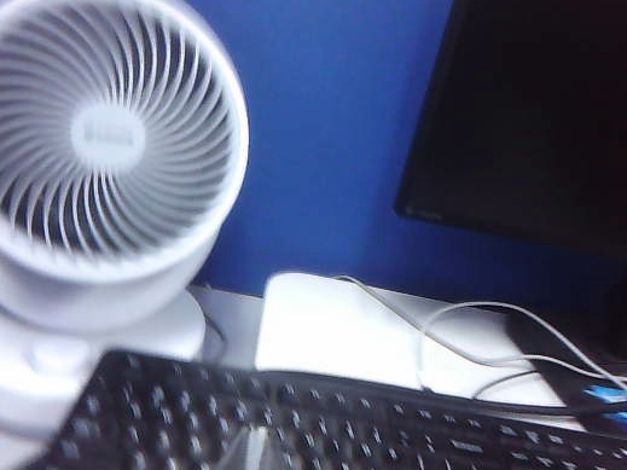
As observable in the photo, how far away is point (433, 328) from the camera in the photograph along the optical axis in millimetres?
574

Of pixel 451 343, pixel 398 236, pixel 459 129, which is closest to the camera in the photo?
pixel 459 129

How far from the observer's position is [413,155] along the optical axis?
467 mm

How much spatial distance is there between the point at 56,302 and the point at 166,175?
0.146m

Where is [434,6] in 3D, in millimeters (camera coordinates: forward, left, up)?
(524, -116, 220)

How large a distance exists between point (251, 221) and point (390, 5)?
0.272 metres

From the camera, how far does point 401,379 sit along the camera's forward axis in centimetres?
48.3

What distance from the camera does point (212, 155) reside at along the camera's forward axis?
0.399 m

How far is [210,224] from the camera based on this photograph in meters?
0.387

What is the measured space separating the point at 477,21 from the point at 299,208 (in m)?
0.283

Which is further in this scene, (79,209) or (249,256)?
(249,256)

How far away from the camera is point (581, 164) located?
45.6cm

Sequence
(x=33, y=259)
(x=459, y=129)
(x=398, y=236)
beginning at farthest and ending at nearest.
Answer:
(x=398, y=236)
(x=459, y=129)
(x=33, y=259)

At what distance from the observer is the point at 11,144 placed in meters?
0.372

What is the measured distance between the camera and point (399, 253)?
63.6cm

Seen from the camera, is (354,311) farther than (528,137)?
Yes

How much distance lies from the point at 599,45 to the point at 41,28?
399 millimetres

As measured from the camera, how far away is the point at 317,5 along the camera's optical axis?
532mm

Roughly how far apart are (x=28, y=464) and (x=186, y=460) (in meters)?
0.087

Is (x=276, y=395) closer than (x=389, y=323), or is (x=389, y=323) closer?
(x=276, y=395)

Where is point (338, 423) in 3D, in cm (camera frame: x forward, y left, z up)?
(38.7, -1.8, -13.1)

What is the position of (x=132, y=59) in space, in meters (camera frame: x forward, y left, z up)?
(0.385, 0.128, 0.124)

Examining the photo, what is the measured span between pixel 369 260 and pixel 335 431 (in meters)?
0.286
